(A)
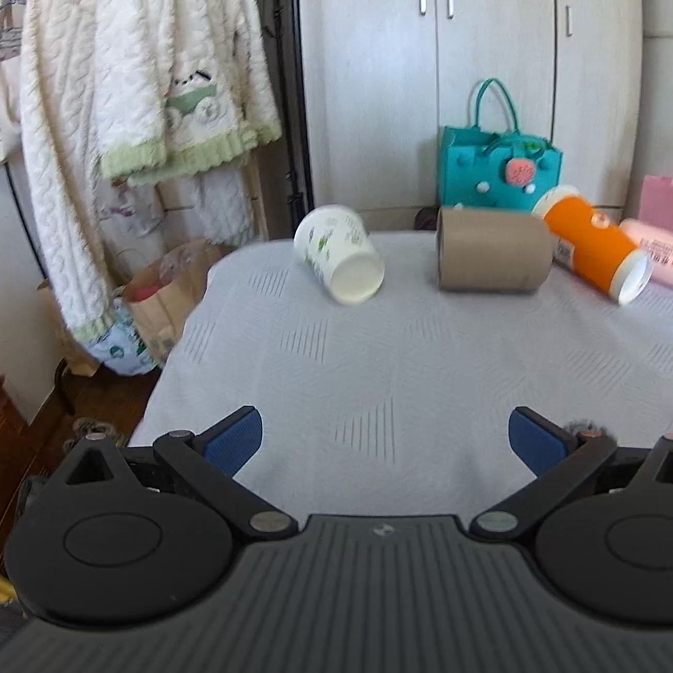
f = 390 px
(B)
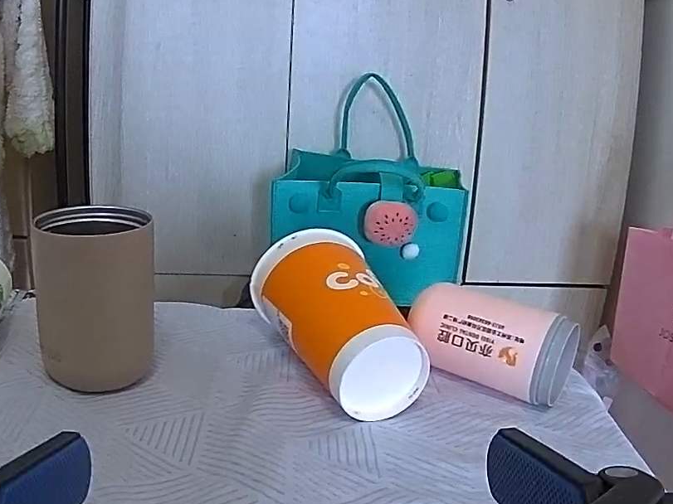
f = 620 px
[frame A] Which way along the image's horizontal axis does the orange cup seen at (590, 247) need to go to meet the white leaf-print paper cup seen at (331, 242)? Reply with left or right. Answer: left
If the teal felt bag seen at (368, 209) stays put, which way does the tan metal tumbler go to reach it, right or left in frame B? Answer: right
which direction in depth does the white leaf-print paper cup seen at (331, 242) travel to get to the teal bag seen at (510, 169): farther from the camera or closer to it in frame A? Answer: farther
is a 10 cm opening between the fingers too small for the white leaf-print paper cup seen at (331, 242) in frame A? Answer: No
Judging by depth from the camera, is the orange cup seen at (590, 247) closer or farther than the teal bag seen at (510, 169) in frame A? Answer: closer
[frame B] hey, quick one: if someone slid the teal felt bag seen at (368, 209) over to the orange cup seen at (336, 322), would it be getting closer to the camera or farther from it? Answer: closer
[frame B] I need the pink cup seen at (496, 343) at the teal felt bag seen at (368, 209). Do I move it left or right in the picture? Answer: left
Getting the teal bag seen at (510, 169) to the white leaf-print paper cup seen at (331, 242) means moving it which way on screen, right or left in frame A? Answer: left
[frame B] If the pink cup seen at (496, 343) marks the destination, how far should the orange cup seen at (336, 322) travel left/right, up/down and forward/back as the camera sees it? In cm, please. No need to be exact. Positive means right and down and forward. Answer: +11, +1, +1
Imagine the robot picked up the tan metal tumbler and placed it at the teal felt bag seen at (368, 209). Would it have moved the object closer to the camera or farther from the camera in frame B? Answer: farther
